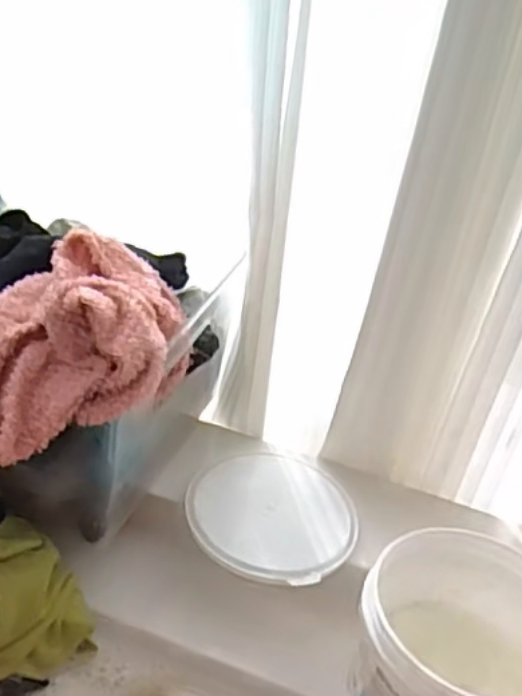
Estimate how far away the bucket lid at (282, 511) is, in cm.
59.8
